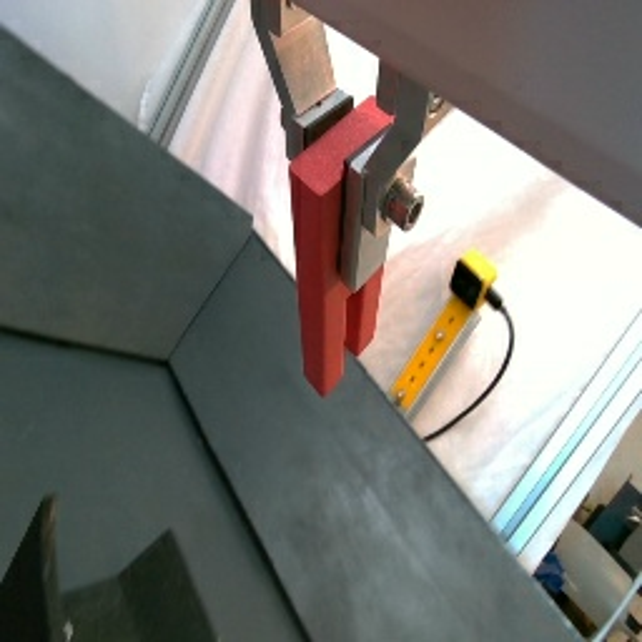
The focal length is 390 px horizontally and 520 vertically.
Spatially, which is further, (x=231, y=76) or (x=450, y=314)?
(x=231, y=76)

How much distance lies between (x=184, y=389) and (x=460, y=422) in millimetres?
362

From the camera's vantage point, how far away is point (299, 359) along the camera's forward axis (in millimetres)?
510

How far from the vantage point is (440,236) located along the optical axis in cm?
55.7

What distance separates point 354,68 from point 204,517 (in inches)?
23.63

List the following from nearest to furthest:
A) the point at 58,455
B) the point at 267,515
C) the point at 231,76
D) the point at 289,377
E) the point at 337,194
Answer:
the point at 337,194 < the point at 58,455 < the point at 267,515 < the point at 289,377 < the point at 231,76

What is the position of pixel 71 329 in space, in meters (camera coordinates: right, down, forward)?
(-0.247, 0.005, 0.397)

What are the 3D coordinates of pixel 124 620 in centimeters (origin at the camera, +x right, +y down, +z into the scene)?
(-12.3, 14.5, 25.2)

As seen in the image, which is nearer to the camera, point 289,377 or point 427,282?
point 289,377

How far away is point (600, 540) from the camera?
3.180 meters

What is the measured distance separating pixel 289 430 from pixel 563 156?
415mm

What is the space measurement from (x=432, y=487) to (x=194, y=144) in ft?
2.577

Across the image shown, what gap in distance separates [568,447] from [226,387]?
0.406 meters

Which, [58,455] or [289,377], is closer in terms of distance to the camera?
[58,455]

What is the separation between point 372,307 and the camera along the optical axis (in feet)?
0.556

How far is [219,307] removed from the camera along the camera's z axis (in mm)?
548

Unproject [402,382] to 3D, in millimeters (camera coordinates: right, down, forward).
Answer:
(122, 60, 540)

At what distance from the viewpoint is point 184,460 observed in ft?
1.346

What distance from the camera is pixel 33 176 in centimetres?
37.2

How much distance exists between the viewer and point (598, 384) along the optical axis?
45.6cm

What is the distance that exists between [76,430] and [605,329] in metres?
0.577

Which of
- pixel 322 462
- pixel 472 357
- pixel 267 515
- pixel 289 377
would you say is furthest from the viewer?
pixel 472 357

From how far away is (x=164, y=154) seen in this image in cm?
50.1
